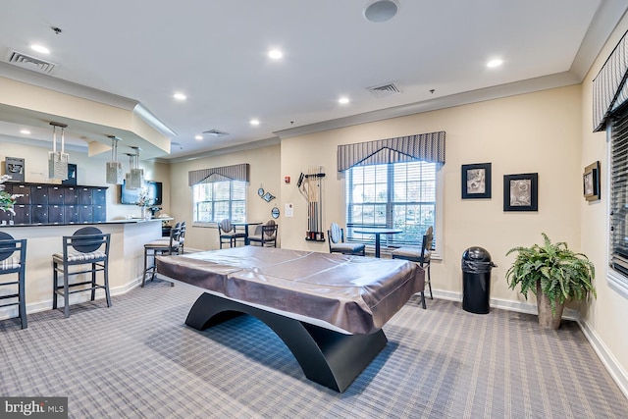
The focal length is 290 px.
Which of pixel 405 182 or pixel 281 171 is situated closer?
pixel 405 182

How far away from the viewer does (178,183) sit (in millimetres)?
8891

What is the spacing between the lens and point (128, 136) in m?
4.54

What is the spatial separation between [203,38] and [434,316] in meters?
3.95

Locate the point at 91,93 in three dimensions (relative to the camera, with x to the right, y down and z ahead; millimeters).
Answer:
(-2940, -1532, 3783)

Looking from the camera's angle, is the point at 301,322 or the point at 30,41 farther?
the point at 30,41

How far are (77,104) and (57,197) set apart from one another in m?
3.99

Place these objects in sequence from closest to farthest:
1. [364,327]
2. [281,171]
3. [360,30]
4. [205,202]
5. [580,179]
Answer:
[364,327]
[360,30]
[580,179]
[281,171]
[205,202]

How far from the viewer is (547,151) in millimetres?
3514

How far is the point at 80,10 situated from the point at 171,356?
2964mm

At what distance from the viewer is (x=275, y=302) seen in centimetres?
196

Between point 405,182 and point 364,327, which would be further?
point 405,182

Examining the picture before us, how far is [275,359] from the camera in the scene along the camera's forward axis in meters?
2.51

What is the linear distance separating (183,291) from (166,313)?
0.95 m

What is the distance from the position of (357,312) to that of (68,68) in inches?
158

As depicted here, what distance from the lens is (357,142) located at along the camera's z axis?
495cm

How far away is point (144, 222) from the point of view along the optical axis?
489 centimetres

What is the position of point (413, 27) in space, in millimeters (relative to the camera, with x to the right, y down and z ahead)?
(878, -1601, 2521)

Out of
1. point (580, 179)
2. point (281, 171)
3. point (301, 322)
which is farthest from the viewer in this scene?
point (281, 171)

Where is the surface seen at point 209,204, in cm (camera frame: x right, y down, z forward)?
(-297, -14, 813)

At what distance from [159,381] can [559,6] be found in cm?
424

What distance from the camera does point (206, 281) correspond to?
245 cm

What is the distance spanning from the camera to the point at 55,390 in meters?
2.07
